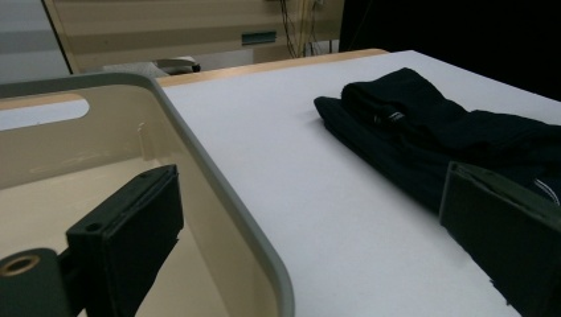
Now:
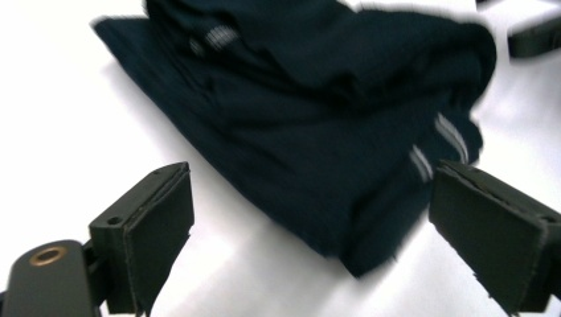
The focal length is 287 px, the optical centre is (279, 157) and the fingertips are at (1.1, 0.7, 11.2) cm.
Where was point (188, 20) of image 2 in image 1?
[376, 105]
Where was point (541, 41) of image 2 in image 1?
out of view
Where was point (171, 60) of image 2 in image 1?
[361, 124]
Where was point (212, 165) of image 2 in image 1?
[390, 180]
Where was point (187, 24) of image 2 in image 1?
[376, 107]
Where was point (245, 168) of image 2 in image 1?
[426, 182]
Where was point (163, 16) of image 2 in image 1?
[356, 99]
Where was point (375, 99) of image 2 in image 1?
[494, 161]
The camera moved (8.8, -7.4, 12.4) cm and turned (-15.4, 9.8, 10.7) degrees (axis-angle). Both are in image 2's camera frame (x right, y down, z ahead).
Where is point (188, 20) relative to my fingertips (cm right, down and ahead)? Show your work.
In image 1: (376, 105)
Lens distortion: small
Without the rotation = (376, 105) rotated by (15.4, -9.8, -10.7) degrees = (311, 9)
Shift in x = 311 − 188 = 123 px
Pixels from centre = 311 − 279 = 32 px
Depth = (focal length × move right − pixels from centre × move ahead) / shift = (287 × 8.8 − 32 × 12.4) / 123 = (2525.6 − 396.8) / 123 = 2128.8 / 123 = 17.3 cm
Right of the camera = (x − centre x) × depth / focal length = (188 − 279) × 17.3 / 287 = -5.5 cm
Down from the camera = (y − centre y) × depth / focal length = (20 − 157) × 17.3 / 287 = -8.3 cm
From the fingertips = (right, down, depth) − fingertips = (-5.5, -8.3, 17.3) − (1.1, 0.7, 11.2) = (-6.6, -9.0, 6.1) cm
Would closing now pinch that exact spot? no
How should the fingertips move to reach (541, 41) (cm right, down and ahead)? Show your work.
In image 1: out of view, so can't triangulate
Estimated depth ≈ 17.0 cm
Right of the camera ≈ 15.7 cm
Down from the camera ≈ -6.9 cm
From the fingertips = (right, down, depth) − fingertips = (15.7, -6.9, 17.0) − (1.1, 0.7, 11.2) = (14.6, -7.6, 5.8) cm
Would closing now pinch that exact spot? no
